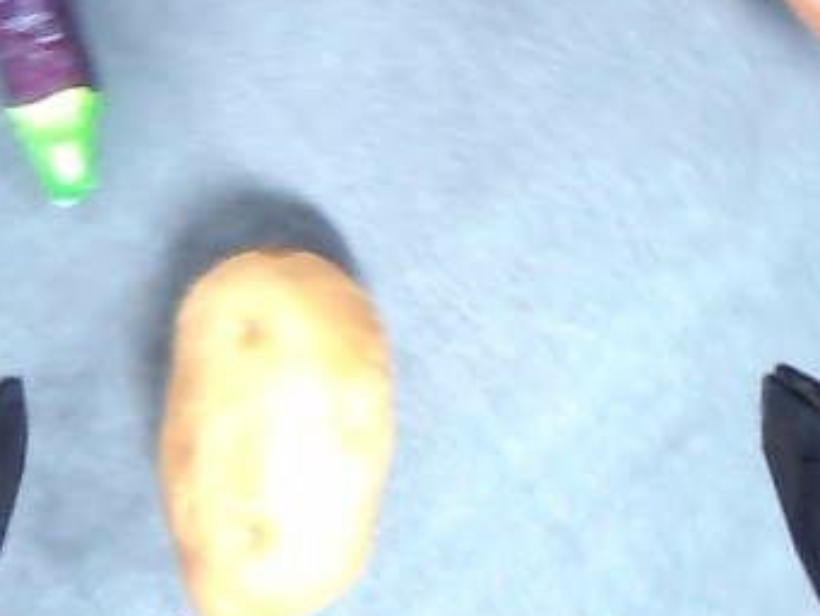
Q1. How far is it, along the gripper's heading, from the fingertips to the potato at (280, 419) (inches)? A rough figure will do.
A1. Roughly 4in

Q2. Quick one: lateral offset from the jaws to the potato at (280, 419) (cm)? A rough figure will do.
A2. Left 3cm

